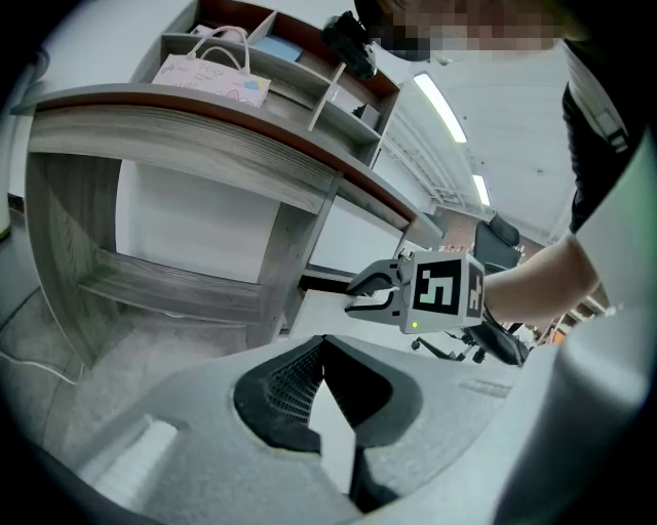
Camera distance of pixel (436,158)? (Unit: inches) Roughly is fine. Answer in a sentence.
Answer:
Judging by eye, pixel (436,158) is 100 inches from the camera.
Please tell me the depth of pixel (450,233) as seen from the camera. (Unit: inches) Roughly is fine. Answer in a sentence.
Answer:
Along the camera's viewing axis, pixel (450,233) is 154 inches out.
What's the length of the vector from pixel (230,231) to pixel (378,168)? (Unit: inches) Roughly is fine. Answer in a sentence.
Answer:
The distance of pixel (230,231) from pixel (378,168) is about 150 inches.
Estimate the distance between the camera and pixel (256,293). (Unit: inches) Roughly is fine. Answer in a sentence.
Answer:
Looking through the camera, pixel (256,293) is about 20 inches away.
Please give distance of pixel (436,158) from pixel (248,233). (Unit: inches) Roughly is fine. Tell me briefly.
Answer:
Straight-line distance, pixel (436,158) to pixel (248,233): 156 inches.
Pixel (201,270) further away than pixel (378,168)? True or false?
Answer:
false
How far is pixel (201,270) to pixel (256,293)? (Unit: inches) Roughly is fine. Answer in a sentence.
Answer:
As the crow flies, pixel (201,270) to pixel (256,293) is 10 inches.
